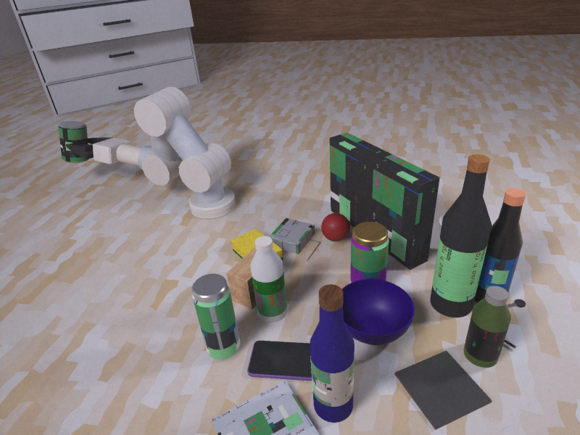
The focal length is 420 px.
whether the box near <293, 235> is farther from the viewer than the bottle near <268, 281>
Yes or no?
Yes
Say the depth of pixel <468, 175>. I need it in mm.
640 mm
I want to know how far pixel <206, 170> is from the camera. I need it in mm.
1019 mm
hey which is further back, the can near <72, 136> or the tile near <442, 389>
The can
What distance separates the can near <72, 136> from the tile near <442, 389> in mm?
1143 mm
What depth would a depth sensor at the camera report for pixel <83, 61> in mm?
1869 mm
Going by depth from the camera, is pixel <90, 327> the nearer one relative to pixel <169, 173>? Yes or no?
Yes
